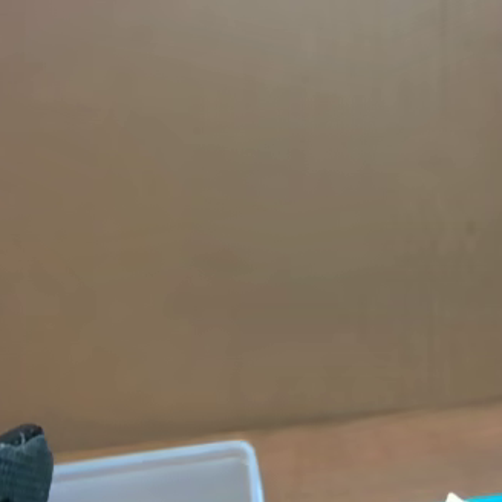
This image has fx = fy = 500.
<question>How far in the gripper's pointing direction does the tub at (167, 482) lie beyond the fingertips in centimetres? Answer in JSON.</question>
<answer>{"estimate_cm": 25.5}</answer>
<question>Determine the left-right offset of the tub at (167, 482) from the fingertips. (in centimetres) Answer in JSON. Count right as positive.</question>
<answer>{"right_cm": -11.3}</answer>
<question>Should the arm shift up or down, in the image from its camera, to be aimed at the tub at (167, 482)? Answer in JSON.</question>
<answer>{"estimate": "down"}</answer>
